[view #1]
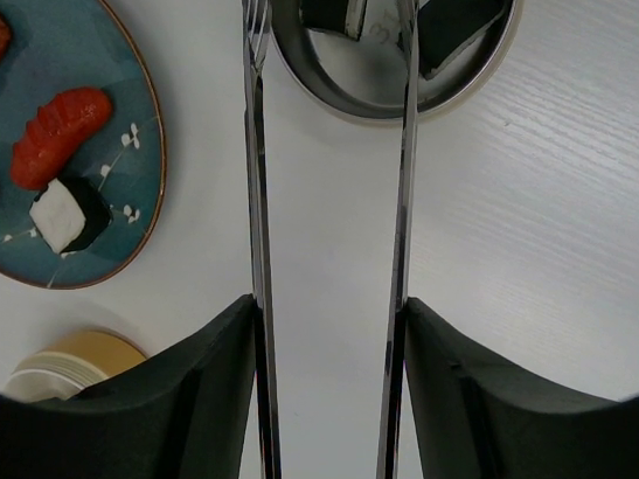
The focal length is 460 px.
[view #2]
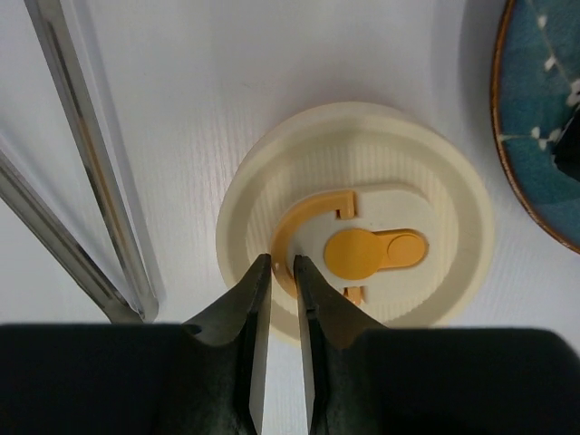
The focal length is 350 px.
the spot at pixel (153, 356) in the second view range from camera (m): 0.033
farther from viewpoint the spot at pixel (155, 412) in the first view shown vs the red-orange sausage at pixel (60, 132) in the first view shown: red-orange sausage at pixel (60, 132) in the first view shown
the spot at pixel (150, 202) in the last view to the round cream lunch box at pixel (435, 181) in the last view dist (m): 0.161
